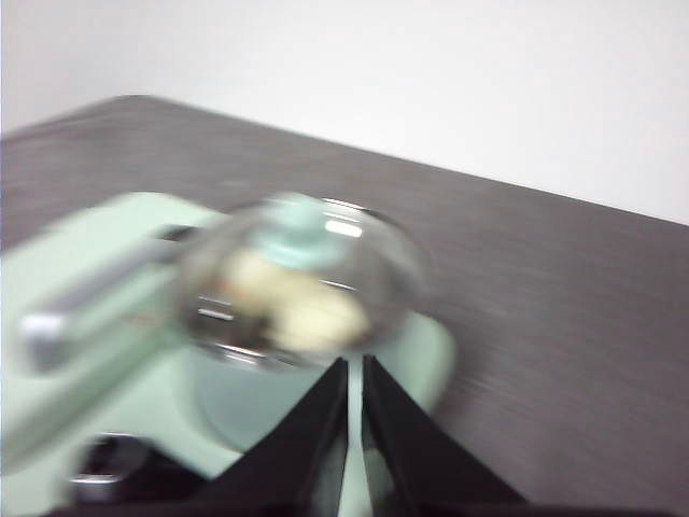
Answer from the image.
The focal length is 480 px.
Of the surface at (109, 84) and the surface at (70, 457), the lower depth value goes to the surface at (70, 457).
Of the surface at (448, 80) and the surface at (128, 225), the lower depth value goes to the surface at (128, 225).
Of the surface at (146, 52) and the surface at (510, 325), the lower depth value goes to the surface at (510, 325).
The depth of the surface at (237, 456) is 11.5 inches.
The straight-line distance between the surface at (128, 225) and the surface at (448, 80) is 18.4 inches.
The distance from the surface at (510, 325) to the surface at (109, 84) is 39.2 inches.
